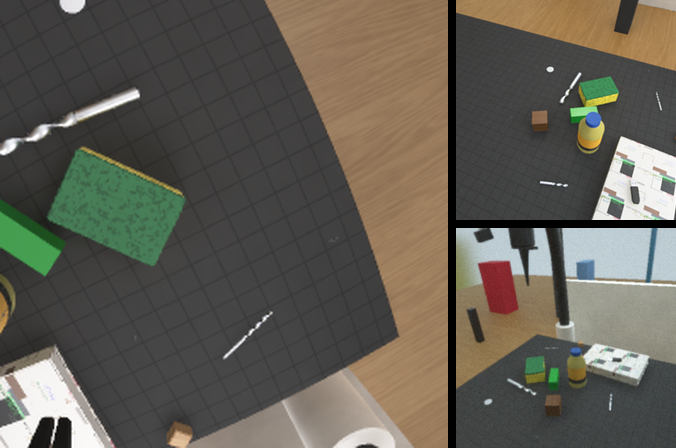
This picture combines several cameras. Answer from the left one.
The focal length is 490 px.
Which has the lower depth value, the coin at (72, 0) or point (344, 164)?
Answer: The coin at (72, 0)
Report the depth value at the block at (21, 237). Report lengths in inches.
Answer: 14.2 in
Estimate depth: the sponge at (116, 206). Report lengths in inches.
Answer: 14.3 in
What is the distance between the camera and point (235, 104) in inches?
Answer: 15.9 in
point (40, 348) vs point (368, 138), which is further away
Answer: Point (368, 138)
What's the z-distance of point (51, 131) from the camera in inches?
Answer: 14.8 in
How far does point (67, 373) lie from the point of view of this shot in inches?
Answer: 16.5 in
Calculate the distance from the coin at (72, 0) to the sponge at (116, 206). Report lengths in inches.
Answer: 6.9 in
